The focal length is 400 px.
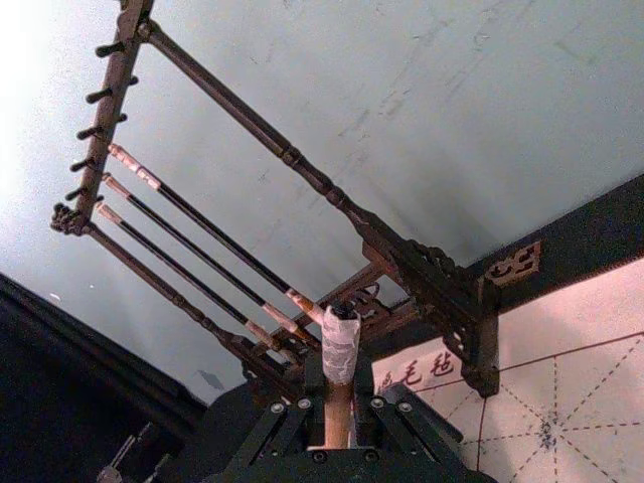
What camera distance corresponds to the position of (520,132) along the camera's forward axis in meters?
0.31

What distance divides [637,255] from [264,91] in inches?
12.46

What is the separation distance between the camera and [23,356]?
868mm

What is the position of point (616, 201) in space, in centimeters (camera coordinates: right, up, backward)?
(22.0, 3.0, -29.1)

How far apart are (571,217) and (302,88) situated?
0.828 feet

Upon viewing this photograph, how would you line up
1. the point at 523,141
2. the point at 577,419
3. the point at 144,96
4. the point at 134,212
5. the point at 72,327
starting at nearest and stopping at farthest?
1. the point at 577,419
2. the point at 523,141
3. the point at 144,96
4. the point at 134,212
5. the point at 72,327

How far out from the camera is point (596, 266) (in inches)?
10.35

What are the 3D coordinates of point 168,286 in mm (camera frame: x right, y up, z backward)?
(-165, -49, -433)

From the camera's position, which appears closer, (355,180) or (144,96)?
(355,180)

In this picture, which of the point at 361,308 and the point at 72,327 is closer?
the point at 361,308

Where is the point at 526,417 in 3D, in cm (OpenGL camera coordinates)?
(12.1, -10.2, -22.9)

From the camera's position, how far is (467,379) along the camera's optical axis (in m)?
0.26

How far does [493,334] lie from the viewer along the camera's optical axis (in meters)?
0.29

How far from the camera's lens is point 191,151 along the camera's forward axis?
0.46 metres

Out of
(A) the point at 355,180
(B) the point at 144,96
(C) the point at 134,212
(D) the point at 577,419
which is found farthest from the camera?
(C) the point at 134,212

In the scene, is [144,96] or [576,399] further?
[144,96]

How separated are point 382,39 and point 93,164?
26.7 cm

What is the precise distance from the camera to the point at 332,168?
0.40 meters

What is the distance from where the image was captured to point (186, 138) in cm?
44.7

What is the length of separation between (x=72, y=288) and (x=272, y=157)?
2.188 feet

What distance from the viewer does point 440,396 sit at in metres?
0.30

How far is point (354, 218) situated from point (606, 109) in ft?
0.63

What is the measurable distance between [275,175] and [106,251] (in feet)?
1.39
